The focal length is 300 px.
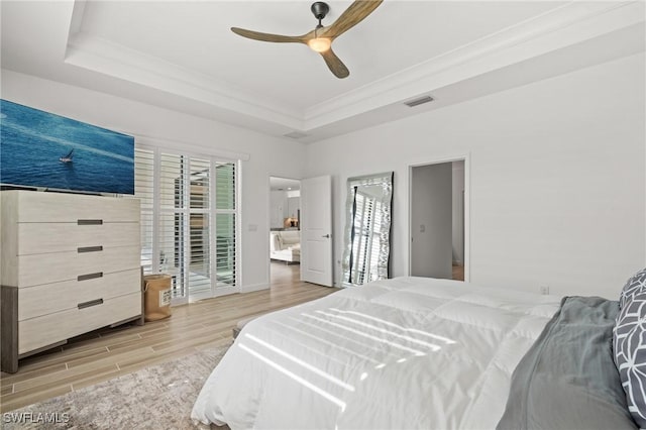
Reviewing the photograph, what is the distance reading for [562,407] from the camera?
2.59 feet

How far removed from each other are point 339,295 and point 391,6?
94.5 inches

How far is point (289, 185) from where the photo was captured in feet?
35.9

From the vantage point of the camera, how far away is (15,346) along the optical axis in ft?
7.73

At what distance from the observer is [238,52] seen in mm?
3201

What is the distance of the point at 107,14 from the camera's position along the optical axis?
261 cm

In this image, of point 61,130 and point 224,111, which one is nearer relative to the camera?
point 61,130

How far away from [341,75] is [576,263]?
3.08m

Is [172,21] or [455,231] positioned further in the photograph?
[455,231]

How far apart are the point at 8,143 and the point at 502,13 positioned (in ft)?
14.3

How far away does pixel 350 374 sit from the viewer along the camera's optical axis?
107 cm

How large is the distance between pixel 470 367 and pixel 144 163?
427 cm

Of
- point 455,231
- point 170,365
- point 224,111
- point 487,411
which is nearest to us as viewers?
point 487,411

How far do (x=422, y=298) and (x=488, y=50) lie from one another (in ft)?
8.82

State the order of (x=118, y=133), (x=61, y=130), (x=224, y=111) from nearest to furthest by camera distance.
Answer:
(x=61, y=130)
(x=118, y=133)
(x=224, y=111)

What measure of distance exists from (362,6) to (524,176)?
264cm

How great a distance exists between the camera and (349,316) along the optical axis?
62.4 inches

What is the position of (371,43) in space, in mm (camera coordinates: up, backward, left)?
(1747, -3068, -500)

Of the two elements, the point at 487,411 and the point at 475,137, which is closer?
the point at 487,411

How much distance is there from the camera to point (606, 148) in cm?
294

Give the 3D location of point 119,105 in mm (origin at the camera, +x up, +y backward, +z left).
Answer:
(1366, -3748, 2537)

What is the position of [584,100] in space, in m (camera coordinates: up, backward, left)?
(1.16, -3.05, -2.66)

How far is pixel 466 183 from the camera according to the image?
12.8 feet
